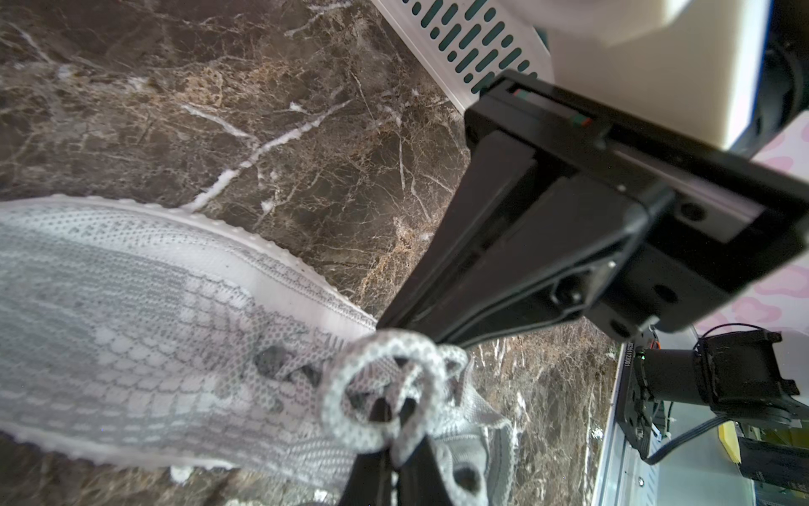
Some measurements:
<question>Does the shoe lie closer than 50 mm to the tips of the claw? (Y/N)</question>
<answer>N.</answer>
